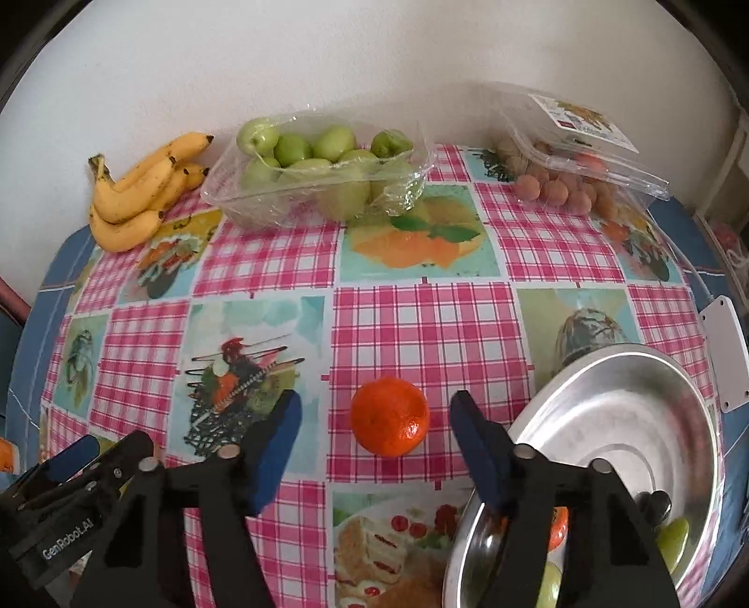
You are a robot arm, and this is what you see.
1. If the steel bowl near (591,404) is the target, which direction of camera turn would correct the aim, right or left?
right
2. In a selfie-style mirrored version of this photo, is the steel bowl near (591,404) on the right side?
no
